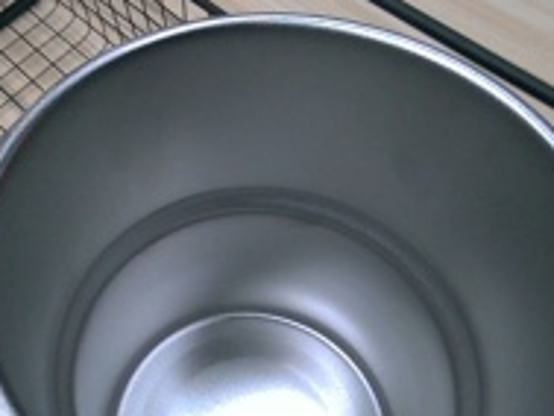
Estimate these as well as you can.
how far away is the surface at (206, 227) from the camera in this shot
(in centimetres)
11.1 cm.

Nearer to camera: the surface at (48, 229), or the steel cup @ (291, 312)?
The surface at (48, 229).

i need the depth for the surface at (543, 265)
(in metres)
0.085 m.

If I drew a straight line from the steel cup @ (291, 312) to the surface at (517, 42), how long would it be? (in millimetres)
218 mm.

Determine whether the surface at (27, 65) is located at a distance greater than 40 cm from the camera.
No.

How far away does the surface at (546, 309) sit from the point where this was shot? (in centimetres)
8.4 cm.

